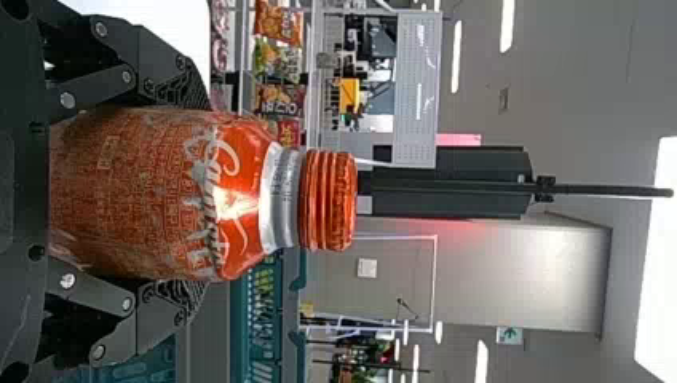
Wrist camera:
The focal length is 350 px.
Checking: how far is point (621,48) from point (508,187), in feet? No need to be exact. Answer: 6 ft
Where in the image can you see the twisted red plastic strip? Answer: can't see any twisted red plastic strip
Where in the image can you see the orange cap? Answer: (329,198)
